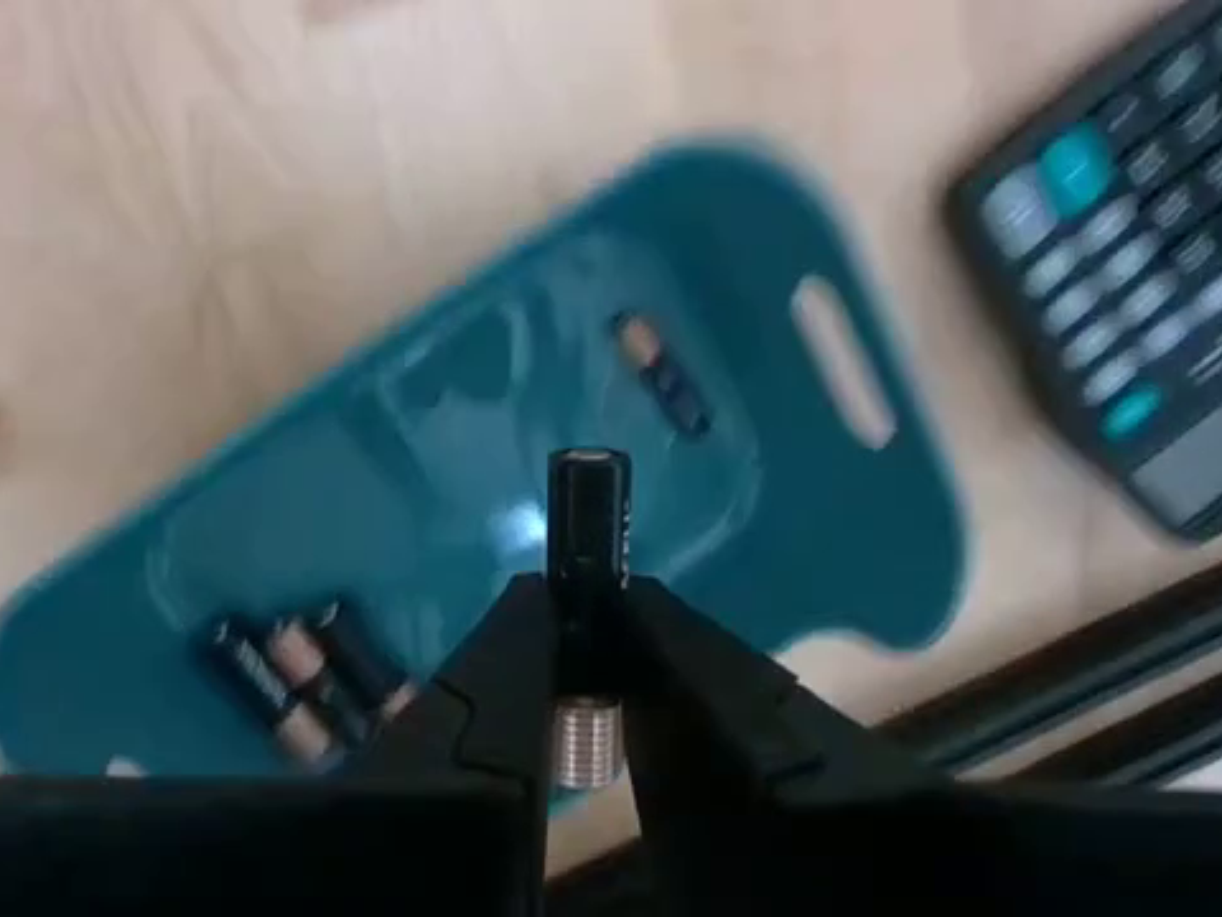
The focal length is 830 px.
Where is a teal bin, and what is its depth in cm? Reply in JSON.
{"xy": [367, 497], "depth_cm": 24.2}
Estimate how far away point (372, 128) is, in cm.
21.8
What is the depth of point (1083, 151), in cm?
25.1
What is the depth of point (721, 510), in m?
0.268
